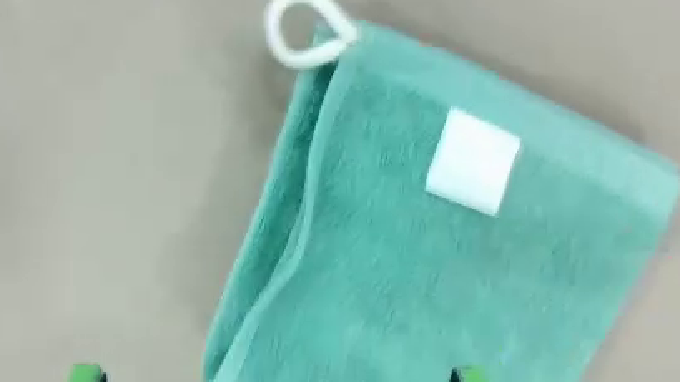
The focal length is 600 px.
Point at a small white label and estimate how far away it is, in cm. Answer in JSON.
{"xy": [476, 153], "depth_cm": 21.5}
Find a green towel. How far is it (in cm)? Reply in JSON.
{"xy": [369, 286], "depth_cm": 23.2}
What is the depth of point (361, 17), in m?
0.224
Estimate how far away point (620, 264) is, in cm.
22.7
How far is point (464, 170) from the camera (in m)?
0.217
